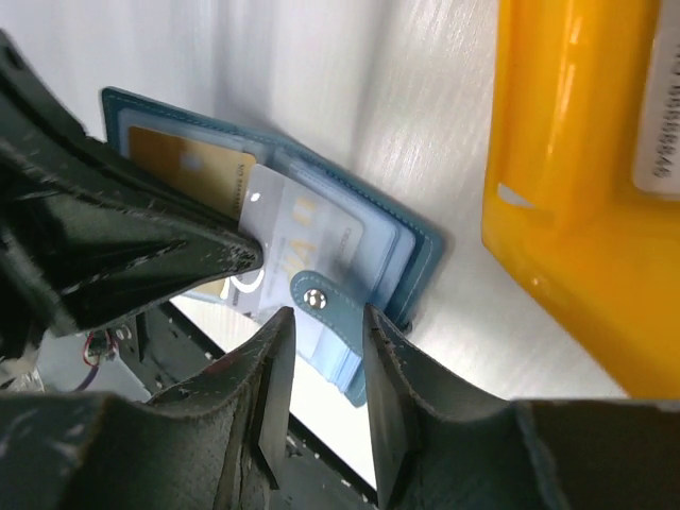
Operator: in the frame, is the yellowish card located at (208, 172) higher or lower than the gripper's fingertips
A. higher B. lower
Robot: A. higher
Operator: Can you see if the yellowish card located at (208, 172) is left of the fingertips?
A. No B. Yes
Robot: B. Yes
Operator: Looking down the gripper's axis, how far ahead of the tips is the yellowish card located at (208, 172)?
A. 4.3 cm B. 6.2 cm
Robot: B. 6.2 cm
